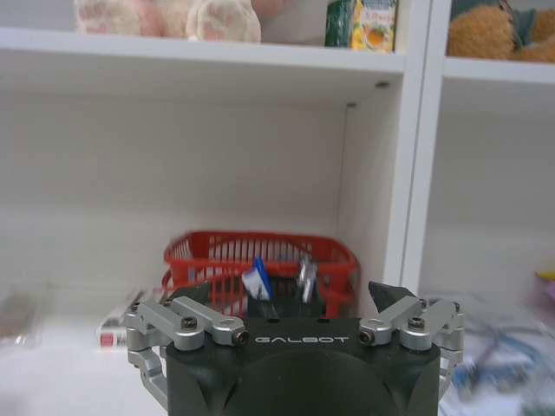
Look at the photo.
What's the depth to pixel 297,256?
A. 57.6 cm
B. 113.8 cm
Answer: A
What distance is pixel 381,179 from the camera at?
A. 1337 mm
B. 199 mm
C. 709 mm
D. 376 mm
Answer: D
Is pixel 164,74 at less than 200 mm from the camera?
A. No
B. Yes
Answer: A
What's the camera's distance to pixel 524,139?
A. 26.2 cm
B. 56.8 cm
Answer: B
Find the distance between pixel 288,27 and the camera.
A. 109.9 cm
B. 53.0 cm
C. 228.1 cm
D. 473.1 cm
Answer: B
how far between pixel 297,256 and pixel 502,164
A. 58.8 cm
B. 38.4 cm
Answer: B
